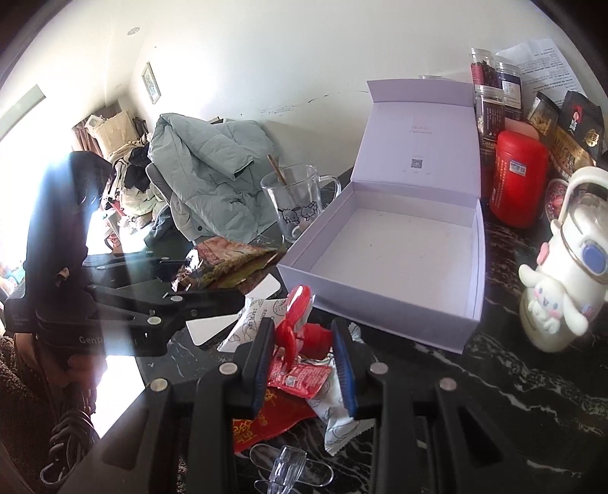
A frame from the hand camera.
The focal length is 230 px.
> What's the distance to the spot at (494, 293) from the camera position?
21.8cm.
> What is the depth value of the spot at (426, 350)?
20.5cm.
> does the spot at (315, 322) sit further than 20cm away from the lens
Yes.
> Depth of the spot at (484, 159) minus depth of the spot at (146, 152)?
-137.7cm.
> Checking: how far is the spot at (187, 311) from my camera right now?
12.2cm.
